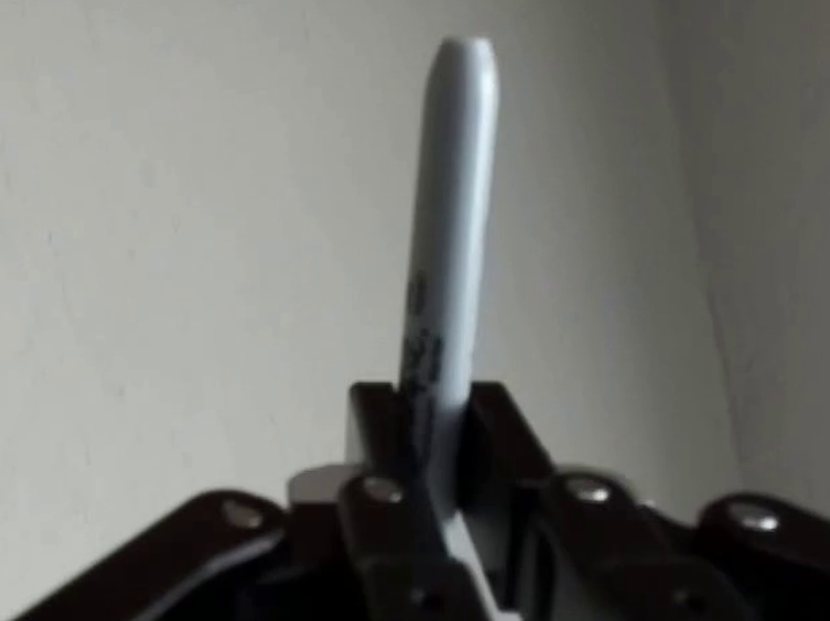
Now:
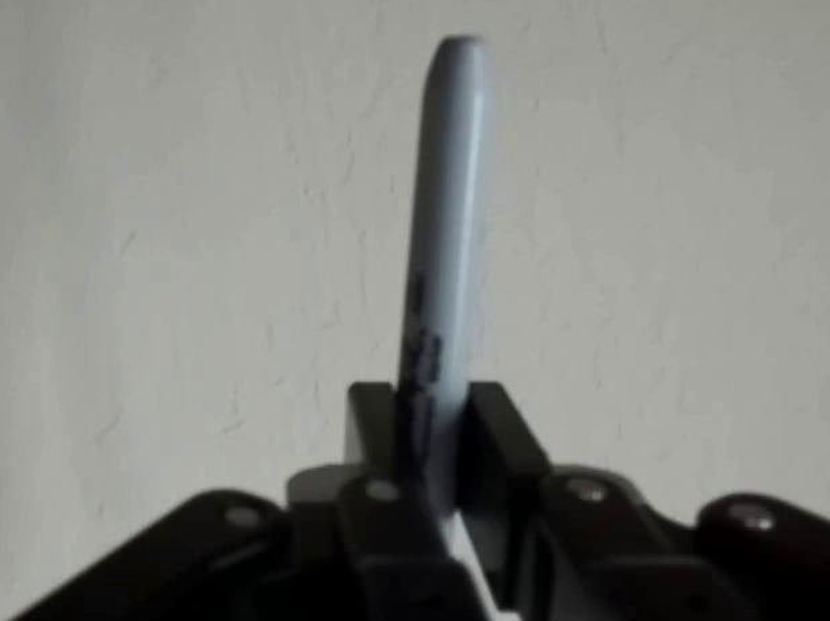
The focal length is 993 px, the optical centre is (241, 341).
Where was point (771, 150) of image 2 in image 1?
[208, 49]
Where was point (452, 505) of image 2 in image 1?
on the gripper
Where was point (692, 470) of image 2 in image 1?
[194, 282]
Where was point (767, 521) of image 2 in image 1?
on the gripper
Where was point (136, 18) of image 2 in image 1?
out of view
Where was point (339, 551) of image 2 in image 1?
on the gripper
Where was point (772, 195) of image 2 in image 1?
[216, 81]
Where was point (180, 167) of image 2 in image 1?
out of view
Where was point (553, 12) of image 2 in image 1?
out of view
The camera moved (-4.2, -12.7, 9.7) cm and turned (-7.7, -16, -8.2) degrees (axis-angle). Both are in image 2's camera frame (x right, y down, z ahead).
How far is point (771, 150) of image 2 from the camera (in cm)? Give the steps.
Match in image 1: (208, 49)
Lens distortion: small
With the camera's turn undone = (208, 49) rotated by (7.7, 16, 8.2) degrees = (553, -99)
Shift in y = -99 − 150 = -249 px
Pixels from centre = -99 − 341 = -440 px
Depth = (focal length × move down − pixels from centre × move ahead) / shift = (993 × (-12.7) − (-440) × 9.7) / (-249) = (-12611.1 − (-4268)) / (-249) = -8343.1 / (-249) = 33.5 cm
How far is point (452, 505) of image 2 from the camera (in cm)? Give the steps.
Match in image 1: it moves with the camera, so can't triangulate
Estimated depth ≈ 16.0 cm
